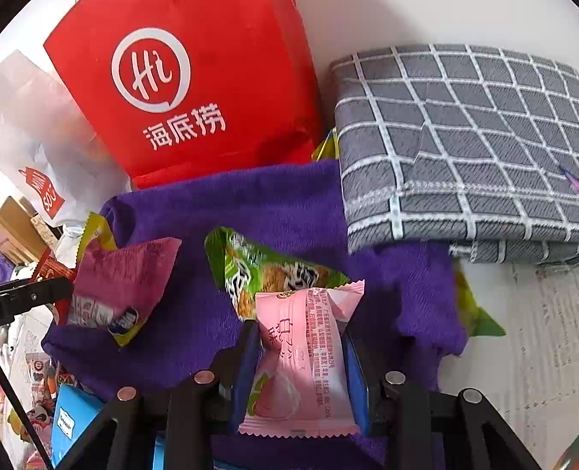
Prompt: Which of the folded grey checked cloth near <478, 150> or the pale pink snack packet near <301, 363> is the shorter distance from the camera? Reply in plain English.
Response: The pale pink snack packet is closer.

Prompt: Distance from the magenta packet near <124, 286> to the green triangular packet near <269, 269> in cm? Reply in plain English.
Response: Estimated: 11.6 centimetres.

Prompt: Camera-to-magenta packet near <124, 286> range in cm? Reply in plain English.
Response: Roughly 16.4 centimetres from the viewpoint.

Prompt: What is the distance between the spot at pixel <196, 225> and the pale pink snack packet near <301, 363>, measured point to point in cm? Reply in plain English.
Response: Roughly 18.9 centimetres in a straight line.

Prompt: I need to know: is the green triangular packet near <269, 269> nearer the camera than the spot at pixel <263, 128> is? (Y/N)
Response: Y.

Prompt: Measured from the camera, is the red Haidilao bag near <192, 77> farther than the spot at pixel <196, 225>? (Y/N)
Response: N.

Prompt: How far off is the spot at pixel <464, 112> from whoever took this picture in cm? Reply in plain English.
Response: The spot at pixel <464, 112> sits about 17.1 centimetres away.

